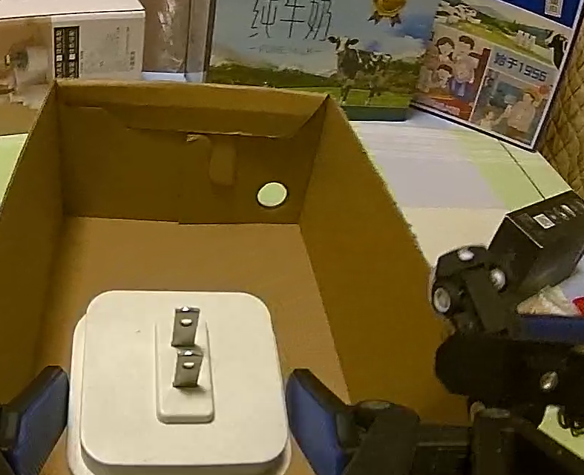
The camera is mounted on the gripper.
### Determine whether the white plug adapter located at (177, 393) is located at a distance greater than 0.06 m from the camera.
yep

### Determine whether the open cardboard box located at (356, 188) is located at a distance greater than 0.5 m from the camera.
nope

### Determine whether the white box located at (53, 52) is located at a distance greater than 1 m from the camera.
nope

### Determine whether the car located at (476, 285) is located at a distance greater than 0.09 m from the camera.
yep

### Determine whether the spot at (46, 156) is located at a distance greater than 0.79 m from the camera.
nope

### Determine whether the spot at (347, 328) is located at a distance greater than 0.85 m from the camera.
nope

